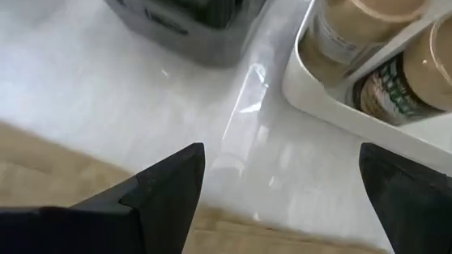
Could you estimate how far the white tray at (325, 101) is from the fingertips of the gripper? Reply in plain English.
Distance is 108 mm.

